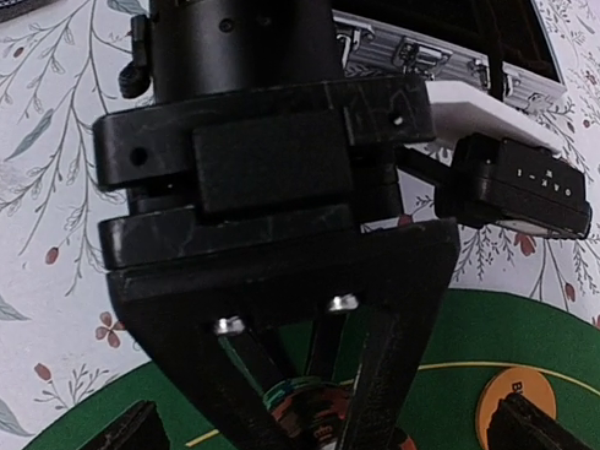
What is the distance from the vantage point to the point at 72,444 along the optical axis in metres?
0.13

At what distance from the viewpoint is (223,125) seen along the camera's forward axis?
6.9 centimetres

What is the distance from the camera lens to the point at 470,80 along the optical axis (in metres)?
0.22

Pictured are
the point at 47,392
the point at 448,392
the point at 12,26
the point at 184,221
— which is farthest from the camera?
the point at 12,26

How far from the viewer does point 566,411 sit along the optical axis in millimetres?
173

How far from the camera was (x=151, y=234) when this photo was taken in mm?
68

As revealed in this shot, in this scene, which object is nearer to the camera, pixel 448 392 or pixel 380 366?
pixel 380 366

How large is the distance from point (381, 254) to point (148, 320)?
0.140ft

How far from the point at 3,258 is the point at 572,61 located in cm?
41.8

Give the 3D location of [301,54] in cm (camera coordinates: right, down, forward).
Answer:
(0.0, -4.1, 9.5)

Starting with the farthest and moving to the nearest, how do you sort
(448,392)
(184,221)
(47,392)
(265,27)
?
(448,392)
(47,392)
(265,27)
(184,221)

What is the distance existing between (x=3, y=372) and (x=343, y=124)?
6.59 inches

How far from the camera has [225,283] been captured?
2.75 inches

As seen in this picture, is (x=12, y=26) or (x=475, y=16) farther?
(x=475, y=16)

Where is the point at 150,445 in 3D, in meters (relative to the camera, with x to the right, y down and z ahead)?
(-0.036, 0.052, 0.085)

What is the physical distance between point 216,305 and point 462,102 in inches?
3.15

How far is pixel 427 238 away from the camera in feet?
0.24

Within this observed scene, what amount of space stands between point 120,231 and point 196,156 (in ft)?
0.06

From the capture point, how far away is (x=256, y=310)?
7.3 cm

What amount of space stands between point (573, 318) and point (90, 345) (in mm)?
241

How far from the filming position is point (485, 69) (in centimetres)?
21.0

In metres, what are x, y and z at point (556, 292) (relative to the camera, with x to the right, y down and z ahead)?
(0.141, 0.039, 0.199)

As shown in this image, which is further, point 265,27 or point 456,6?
point 456,6
